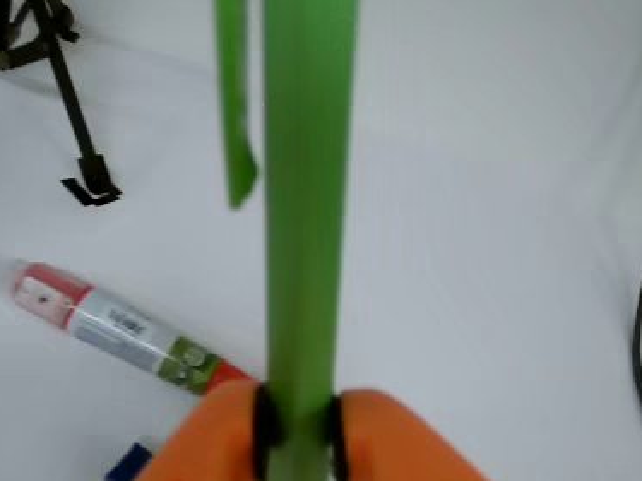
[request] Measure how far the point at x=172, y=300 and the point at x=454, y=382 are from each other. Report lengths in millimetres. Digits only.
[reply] 168
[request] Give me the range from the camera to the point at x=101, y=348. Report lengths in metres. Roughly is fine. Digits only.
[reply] 0.25
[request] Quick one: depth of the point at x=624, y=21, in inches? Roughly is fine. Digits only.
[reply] 19
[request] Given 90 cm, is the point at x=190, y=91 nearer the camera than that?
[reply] yes
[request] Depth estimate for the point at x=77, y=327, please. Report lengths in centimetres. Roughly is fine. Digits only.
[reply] 25
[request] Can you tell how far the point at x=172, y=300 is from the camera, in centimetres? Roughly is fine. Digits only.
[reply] 29
